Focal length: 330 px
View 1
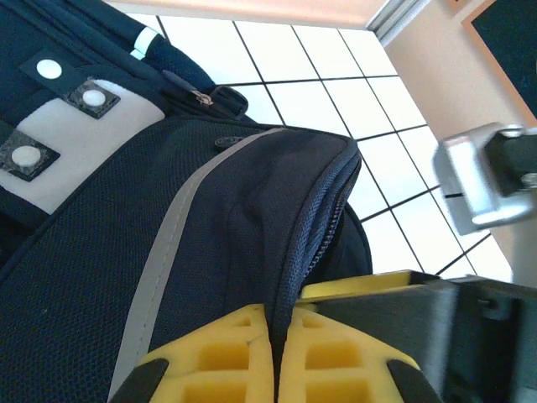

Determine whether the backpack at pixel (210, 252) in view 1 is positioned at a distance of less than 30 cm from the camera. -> Yep
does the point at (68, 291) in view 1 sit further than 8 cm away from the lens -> Yep
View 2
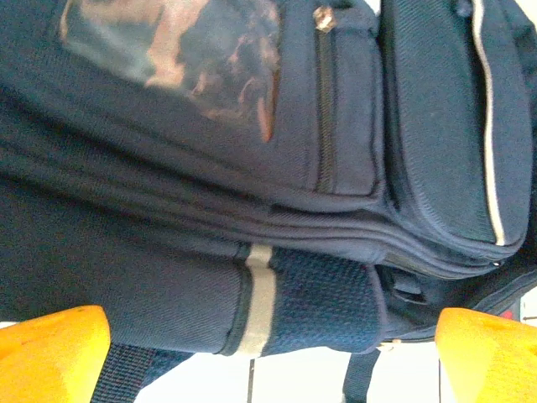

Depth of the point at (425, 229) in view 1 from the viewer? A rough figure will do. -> Around 44 cm
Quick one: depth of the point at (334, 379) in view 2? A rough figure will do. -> Around 22 cm
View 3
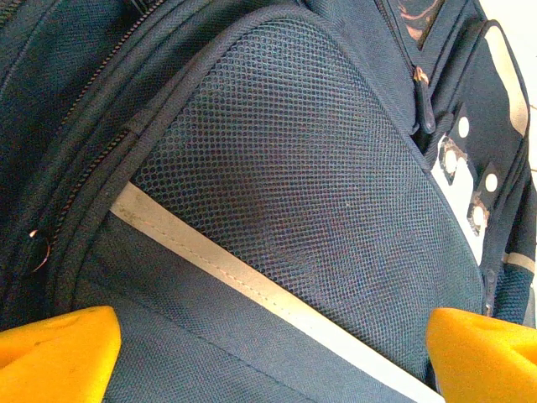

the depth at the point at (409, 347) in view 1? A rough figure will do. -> Around 9 cm
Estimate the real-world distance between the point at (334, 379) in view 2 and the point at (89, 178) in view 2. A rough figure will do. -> Around 20 cm
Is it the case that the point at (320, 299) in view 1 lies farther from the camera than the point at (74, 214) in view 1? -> Nope
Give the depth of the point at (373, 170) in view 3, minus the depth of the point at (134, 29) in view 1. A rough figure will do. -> -12 cm
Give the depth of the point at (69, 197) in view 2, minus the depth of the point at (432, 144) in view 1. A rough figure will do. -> -43 cm
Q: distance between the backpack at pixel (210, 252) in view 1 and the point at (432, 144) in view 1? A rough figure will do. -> Around 50 cm
